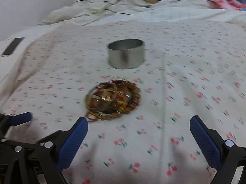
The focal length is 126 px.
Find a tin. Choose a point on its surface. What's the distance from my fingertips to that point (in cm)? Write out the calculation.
Where the fingertips would meet: pixel (139, 117), depth ≈ 12.9 cm
Tin: pixel (126, 56), depth ≈ 29.0 cm
Forward = object depth − fingertip depth = 29.0 − 12.9 = 16.1 cm
Right of the fingertips ≈ -3.0 cm
Down from the fingertips ≈ -9.9 cm
Distance = √(forward² + right² + down²) = √(16.1² + (-3.0)² + (-9.9)²) = 19.1 cm
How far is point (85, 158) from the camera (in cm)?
13.9
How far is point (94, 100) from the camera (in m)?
0.221
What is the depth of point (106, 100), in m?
0.218
